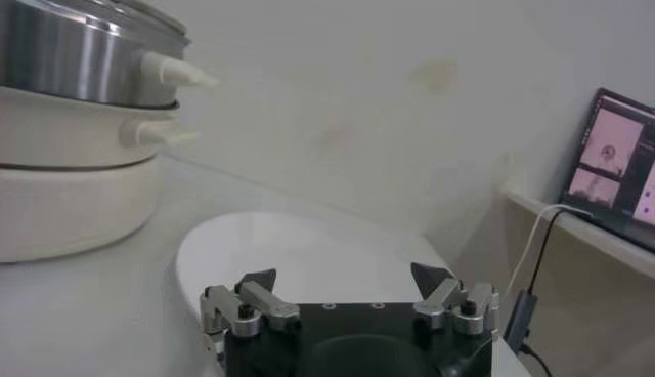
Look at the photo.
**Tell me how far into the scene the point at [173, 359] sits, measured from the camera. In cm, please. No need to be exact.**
I'd say 25 cm.

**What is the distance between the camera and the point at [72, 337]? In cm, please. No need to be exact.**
Around 24 cm.

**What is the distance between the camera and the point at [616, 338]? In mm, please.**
I'd say 830 mm.

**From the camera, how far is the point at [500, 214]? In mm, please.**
The point at [500, 214] sits about 750 mm away.

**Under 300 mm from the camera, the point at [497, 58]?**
No

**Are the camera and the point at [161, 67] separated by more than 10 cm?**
Yes

